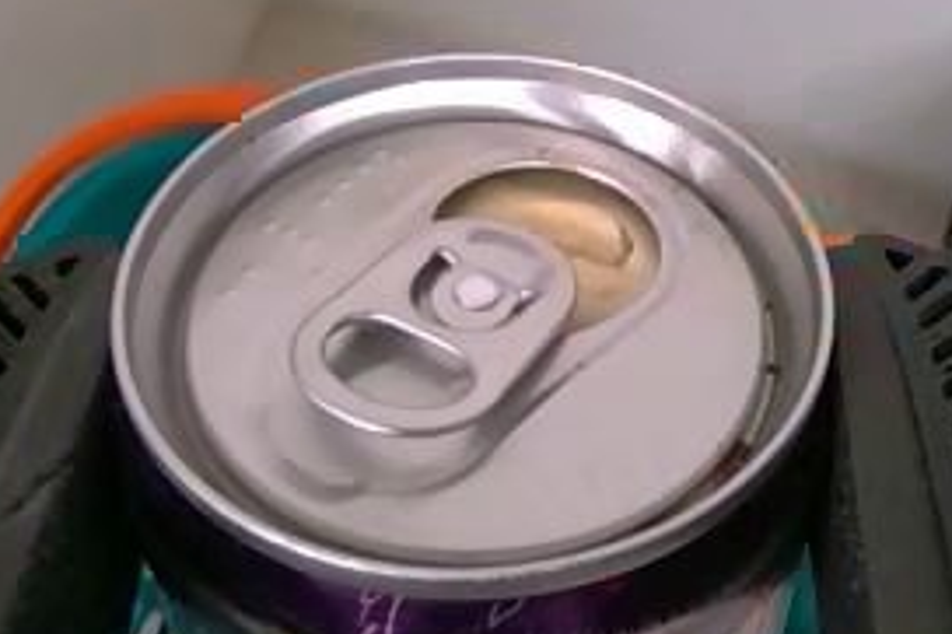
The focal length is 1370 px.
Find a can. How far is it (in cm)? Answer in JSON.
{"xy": [474, 327], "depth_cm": 10.8}
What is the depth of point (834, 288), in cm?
11.5
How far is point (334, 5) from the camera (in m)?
0.600
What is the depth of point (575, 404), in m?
0.105
